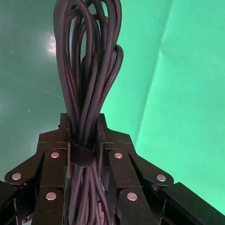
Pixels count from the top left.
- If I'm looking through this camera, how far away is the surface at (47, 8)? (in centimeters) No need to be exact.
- 48 centimeters.
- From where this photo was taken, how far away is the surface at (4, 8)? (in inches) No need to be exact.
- 21 inches.
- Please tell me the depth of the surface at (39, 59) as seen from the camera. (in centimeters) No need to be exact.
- 54 centimeters.
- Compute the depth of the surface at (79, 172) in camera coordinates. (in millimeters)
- 152 millimeters.
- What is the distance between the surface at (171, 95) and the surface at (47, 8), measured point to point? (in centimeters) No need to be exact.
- 28 centimeters.
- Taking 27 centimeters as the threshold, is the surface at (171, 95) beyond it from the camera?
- Yes.
